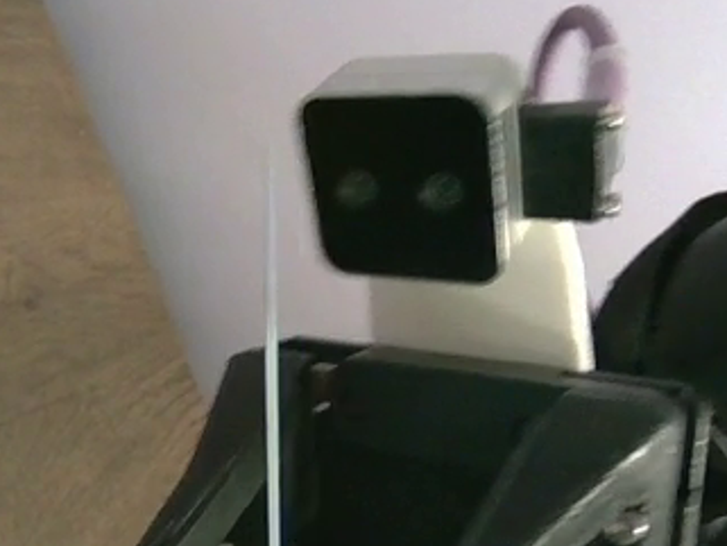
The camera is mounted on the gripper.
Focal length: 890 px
depth order the spot at (619,456) vs the spot at (157,91) - farther: The spot at (157,91).
straight-line distance the spot at (397,497) to the spot at (619,456): 5.8 cm.
the spot at (207,89) farther than the spot at (621,440) by: 56.2 cm.
lens-to-spot at (458,130) distance: 17.1 cm.
the spot at (397,497) distance to camera: 19.3 cm.
the spot at (488,82) depth value: 17.1 cm.
